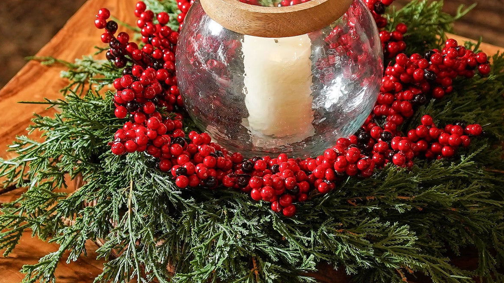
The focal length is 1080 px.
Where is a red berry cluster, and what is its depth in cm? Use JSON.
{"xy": [283, 169], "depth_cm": 111.9}
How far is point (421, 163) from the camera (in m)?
1.178
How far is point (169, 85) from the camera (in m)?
1.238
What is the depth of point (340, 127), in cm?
115.3
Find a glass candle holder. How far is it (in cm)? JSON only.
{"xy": [278, 46], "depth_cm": 107.4}
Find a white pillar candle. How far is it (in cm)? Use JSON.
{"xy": [278, 86], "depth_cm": 108.6}
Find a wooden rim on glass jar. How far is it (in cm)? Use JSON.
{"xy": [276, 14], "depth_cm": 104.8}
